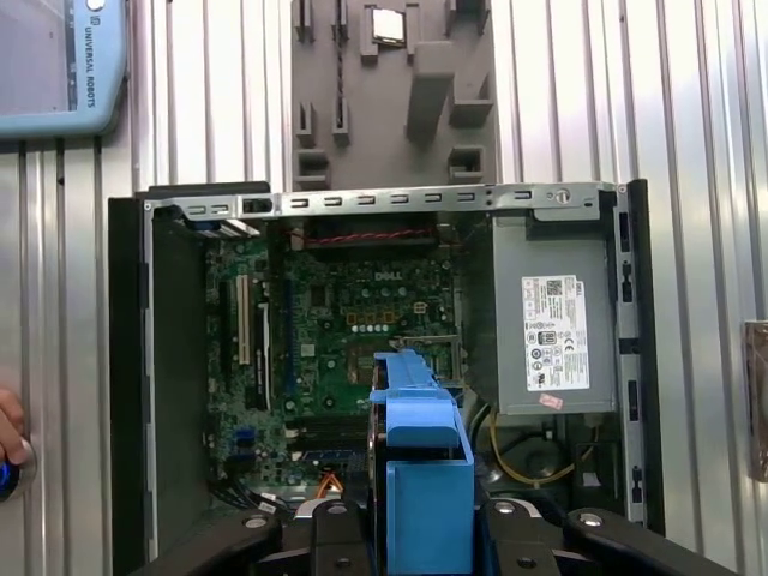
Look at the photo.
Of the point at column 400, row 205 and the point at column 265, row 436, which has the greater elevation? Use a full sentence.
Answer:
Of the point at column 400, row 205 and the point at column 265, row 436, the point at column 400, row 205 is higher.
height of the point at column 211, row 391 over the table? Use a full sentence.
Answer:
The point at column 211, row 391 is 2.3 cm above the table.
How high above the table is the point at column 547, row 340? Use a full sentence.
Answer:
The point at column 547, row 340 is 16.2 cm above the table.
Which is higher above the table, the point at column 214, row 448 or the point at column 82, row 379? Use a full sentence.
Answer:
Of the point at column 214, row 448 and the point at column 82, row 379, the point at column 214, row 448 is higher.
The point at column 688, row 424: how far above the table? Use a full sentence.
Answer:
Measured up from the table, the point at column 688, row 424 is at 0.0 cm.
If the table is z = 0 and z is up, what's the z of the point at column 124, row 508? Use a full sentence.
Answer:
The point at column 124, row 508 is 17.6 cm above the table.
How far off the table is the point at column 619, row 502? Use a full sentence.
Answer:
Relative to the table, the height of the point at column 619, row 502 is 16.4 cm.
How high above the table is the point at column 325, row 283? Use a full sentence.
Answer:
Relative to the table, the height of the point at column 325, row 283 is 2.1 cm.
